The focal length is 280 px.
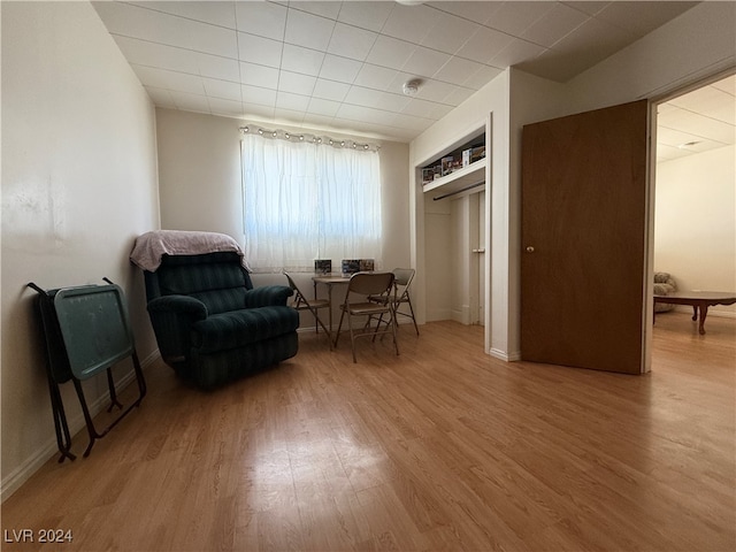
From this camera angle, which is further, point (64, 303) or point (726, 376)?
point (726, 376)

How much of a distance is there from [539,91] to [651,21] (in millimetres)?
710

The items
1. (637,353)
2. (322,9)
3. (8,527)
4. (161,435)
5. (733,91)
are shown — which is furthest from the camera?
(733,91)

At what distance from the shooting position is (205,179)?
3072 mm

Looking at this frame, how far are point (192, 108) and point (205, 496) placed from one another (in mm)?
3393

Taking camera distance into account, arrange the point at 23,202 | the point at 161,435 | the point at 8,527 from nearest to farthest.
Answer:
the point at 8,527, the point at 23,202, the point at 161,435

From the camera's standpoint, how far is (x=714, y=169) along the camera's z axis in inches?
161

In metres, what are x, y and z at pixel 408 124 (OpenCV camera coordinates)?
(0.49, -1.81, 3.39)

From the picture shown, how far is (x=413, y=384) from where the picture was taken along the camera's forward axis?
2.06 m

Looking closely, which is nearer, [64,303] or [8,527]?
[8,527]

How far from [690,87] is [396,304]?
9.09 ft

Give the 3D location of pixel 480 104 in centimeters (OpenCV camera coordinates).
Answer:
(107, -164, 271)

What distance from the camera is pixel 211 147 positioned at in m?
3.08

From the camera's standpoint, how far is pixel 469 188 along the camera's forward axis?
3.68 m

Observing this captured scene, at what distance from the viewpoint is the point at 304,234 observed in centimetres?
338

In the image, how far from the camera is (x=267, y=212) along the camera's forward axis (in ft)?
10.6

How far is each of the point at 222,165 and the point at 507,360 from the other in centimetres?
349

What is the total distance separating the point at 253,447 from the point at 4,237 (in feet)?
4.34

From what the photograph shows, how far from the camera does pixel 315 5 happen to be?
5.72ft

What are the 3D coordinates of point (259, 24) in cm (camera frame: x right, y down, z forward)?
(-72, -166, 187)

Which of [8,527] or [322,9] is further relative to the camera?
[322,9]

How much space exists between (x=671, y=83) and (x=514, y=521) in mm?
2768

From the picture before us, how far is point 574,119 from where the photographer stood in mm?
2244
